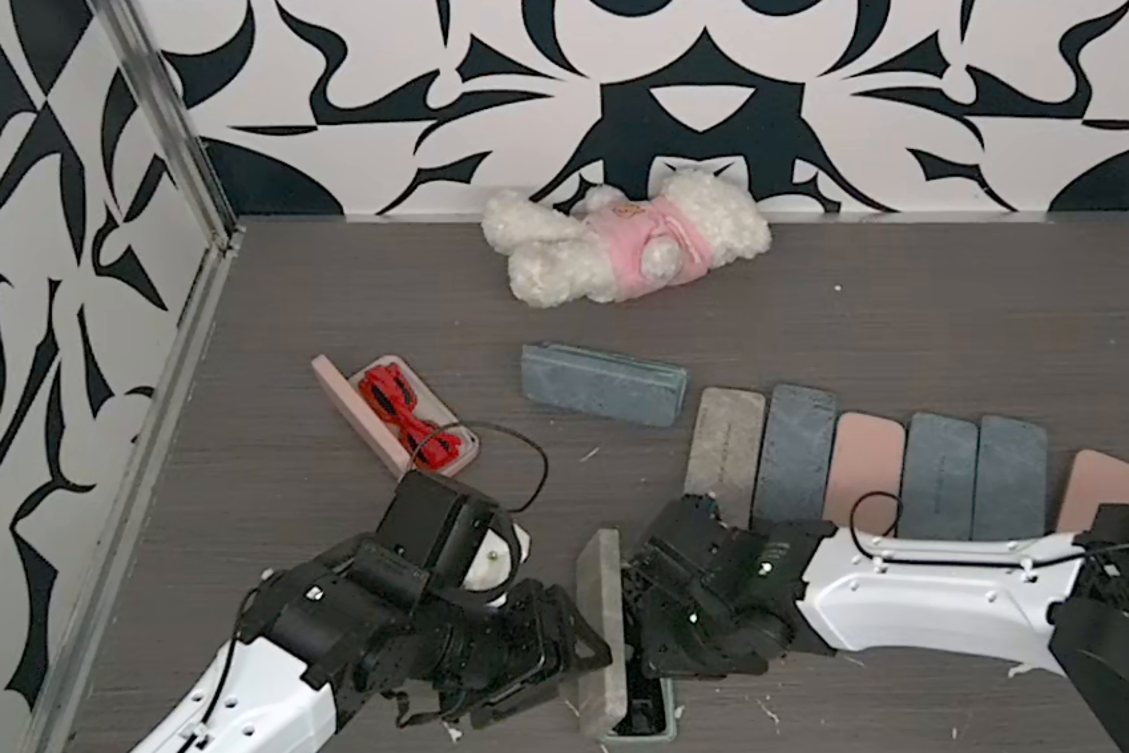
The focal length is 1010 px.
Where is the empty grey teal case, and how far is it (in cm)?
(585, 381), 99.9 cm
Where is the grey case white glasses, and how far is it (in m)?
(799, 418), 1.012 m
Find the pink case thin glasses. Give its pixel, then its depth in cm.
(867, 447), 99.4 cm
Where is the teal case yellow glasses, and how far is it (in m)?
(728, 438), 0.995 m
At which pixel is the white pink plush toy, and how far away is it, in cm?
(599, 252), 107.1 cm
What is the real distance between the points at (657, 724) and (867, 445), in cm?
33.8
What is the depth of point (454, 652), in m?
0.646
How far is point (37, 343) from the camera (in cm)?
92.7
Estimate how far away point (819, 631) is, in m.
0.630
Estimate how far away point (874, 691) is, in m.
0.871
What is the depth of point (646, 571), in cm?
71.8
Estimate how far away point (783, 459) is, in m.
0.981
